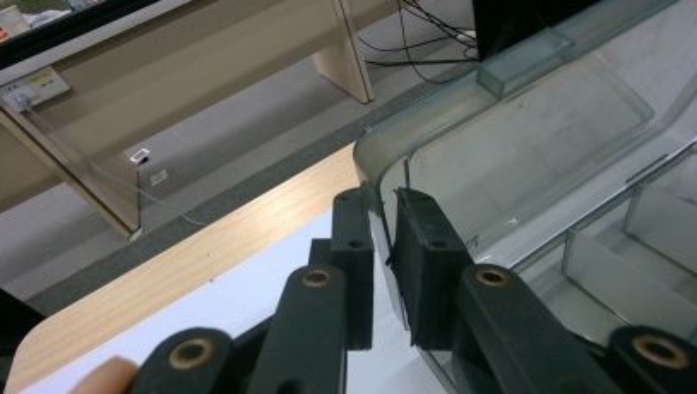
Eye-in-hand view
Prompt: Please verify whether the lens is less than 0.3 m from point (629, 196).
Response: Yes.

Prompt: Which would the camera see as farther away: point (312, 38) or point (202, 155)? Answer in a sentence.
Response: Of point (312, 38) and point (202, 155), the one farther from the camera is point (202, 155).

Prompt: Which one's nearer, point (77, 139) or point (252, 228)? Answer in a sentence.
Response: In this photo, of point (77, 139) and point (252, 228), the one closer to the camera is point (252, 228).

